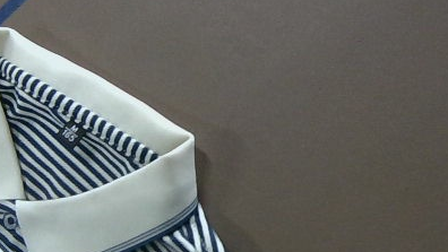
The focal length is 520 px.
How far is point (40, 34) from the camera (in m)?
0.345
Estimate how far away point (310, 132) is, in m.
0.292
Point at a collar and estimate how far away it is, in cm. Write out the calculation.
Location: (80, 229)
Edges: (19, 221), (109, 82)
Span in the image = √((109 − 19)² + (221 − 82)²) = 166 px
Physical span ≈ 9.9 cm
Distance from the camera = focal length × physical span / span in the image = 520 × 9.9 / 166 = 31.0 cm
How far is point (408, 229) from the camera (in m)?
0.273
